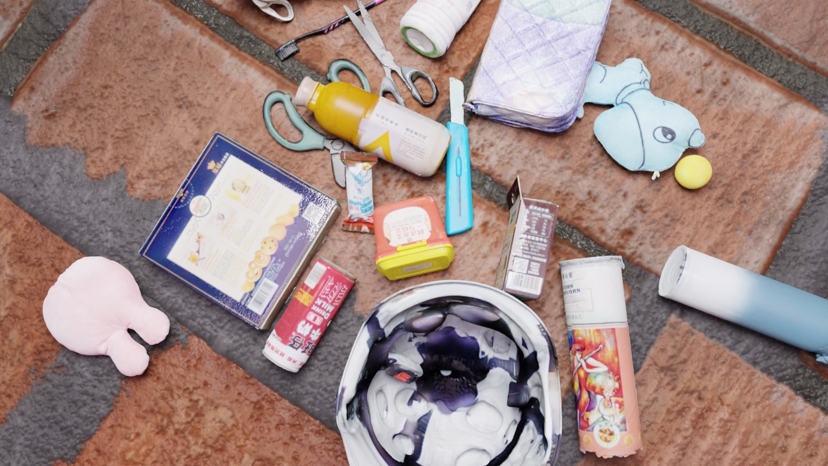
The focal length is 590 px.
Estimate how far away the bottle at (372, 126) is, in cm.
71.6
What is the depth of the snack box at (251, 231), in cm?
73.4
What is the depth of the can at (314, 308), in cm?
71.0
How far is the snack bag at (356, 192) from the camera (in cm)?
72.2
